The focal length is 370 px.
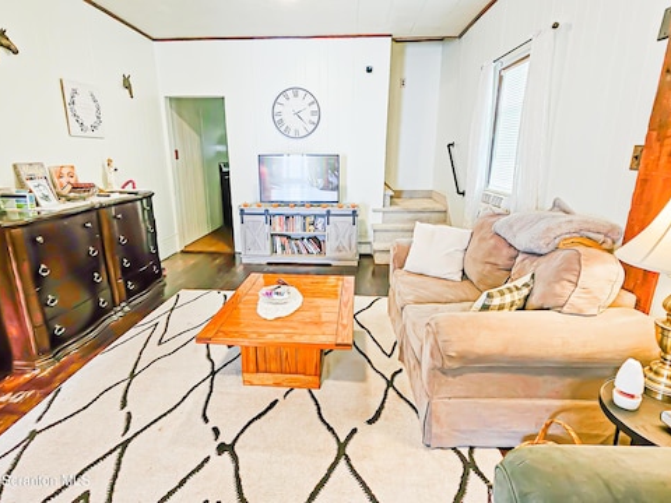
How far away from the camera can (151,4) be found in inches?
128

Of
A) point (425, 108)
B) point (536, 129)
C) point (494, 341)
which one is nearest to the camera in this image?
point (494, 341)

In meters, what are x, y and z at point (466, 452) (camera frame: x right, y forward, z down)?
(0.56, 1.60, 0.86)

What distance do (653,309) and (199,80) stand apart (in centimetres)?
458

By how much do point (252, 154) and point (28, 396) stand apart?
3.26 metres

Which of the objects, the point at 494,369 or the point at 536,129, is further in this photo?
the point at 536,129

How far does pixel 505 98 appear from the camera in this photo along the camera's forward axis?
10.9ft

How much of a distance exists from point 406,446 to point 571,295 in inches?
37.1

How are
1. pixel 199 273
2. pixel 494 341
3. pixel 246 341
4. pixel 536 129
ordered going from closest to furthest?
pixel 494 341 < pixel 246 341 < pixel 536 129 < pixel 199 273

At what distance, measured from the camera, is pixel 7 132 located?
2384mm

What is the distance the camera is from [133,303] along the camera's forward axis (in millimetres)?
3057

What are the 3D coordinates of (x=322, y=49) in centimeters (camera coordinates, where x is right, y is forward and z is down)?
(-15, 417, -229)

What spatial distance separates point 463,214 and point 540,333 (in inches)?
107

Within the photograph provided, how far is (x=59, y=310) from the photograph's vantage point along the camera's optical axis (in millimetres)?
2279

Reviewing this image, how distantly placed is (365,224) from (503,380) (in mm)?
3269

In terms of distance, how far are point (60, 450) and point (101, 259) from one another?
1479mm

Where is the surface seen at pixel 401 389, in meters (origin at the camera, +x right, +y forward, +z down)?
(0.36, 2.02, 0.75)

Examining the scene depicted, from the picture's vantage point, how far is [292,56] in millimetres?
4186

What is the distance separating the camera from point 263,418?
1.77 m

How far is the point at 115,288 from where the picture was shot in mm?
2850

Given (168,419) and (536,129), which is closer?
(168,419)

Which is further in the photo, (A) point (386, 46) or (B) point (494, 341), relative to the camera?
(A) point (386, 46)

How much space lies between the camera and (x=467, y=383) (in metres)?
1.51
